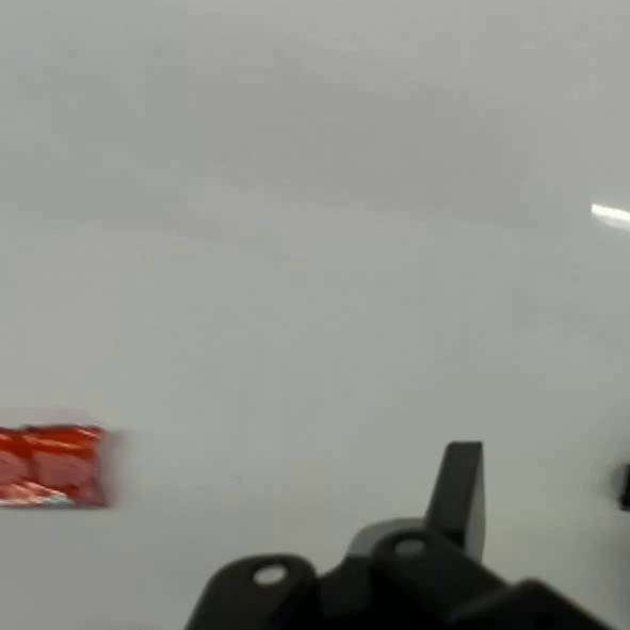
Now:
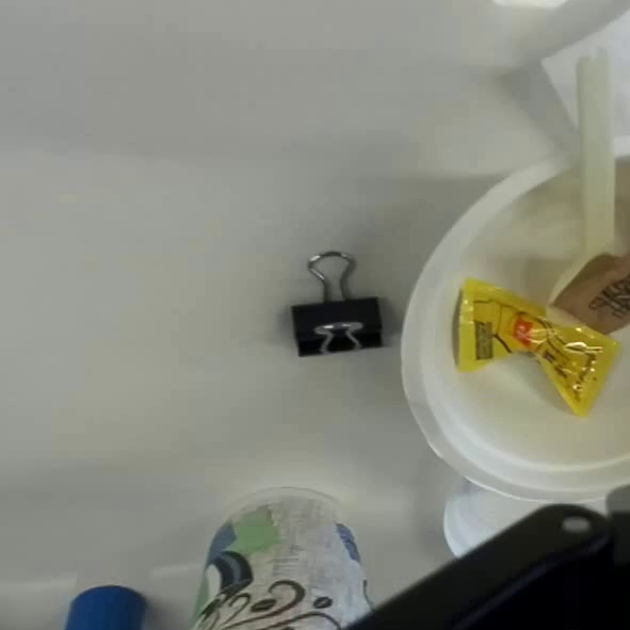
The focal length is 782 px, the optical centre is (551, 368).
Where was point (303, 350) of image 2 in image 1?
[624, 504]
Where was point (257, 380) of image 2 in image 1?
[574, 525]
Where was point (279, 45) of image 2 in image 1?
out of view
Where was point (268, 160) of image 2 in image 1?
out of view
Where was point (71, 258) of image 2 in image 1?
[478, 395]
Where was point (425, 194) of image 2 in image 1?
out of view
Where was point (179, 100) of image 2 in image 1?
[606, 285]
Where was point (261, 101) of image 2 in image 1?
out of view
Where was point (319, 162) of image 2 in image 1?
out of view
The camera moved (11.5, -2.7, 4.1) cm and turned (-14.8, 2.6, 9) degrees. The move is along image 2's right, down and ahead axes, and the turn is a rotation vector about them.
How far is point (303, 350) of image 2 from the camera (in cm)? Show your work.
Match in image 1: (624, 504)
Lens distortion: small
Without the rotation = (624, 504) rotated by (14.8, -2.6, -9) degrees = (592, 291)
Parallax in x = 592 - 303 = 289 px
Pixels from centre = 592 - 551 = 41 px
Depth = (focal length · move right - pixels from centre · move ahead) / parallax = (782 · 11.5 - 41 · 4.1) / 289 = (8993 - 168.1) / 289 = 8824.9 / 289 = 30.5 cm
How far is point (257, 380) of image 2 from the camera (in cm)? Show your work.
Match in image 1: (574, 525)
Lens distortion: small
Without the rotation = (574, 525) rotated by (14.8, -2.6, -9) degrees = (546, 319)
Parallax in x = 546 - 257 = 289 px
Pixels from centre = 546 - 551 = -5 px
Depth = (focal length · move right - pixels from centre · move ahead) / parallax = (782 · 11.5 - (-5) · 4.1) / 289 = (8993 - (-20.5)) / 289 = 9013.5 / 289 = 31.2 cm
